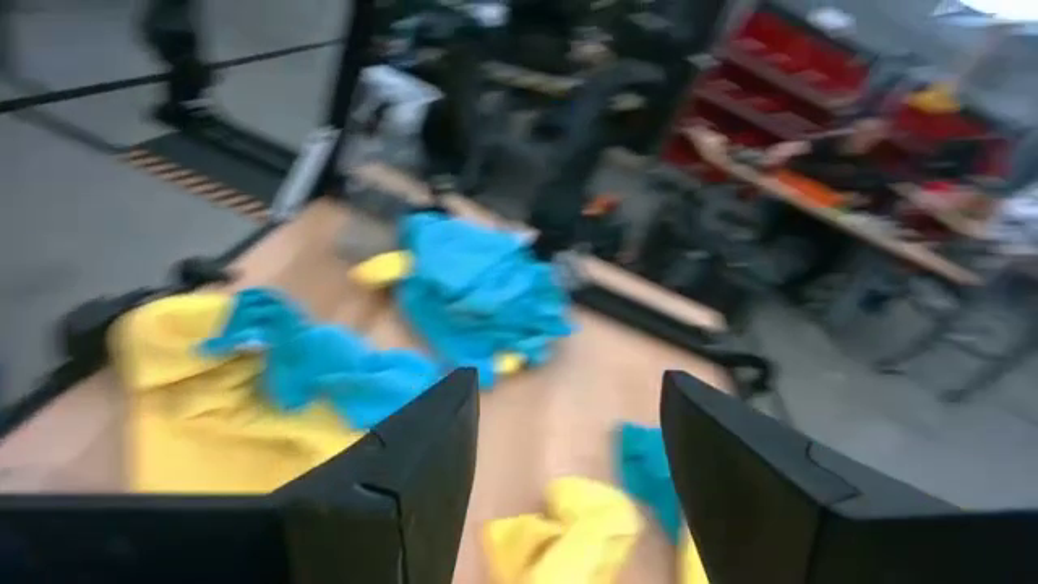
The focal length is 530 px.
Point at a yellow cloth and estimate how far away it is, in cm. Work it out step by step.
Position in the image: (560, 545)
Edge pixels: (485, 530), (639, 530)
Size in the image = 639 - 485 = 154 px
Physical size ≈ 14.2 cm
Depth = focal length · physical size / size in the image = 530 · 14.2 / 154 = 48.9 cm
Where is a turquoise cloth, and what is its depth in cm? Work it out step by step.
Position in the image: (326, 365)
Edge pixels: (299, 410), (335, 327)
Size in the image = √((335 - 299)² + (410 - 327)²) = 90 px
Physical size ≈ 8.5 cm
Depth = focal length · physical size / size in the image = 530 · 8.5 / 90 = 50.1 cm
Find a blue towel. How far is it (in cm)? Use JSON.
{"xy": [643, 468], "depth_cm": 59.2}
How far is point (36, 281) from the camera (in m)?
1.454
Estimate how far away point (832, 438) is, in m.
2.504
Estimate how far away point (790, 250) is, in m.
3.398
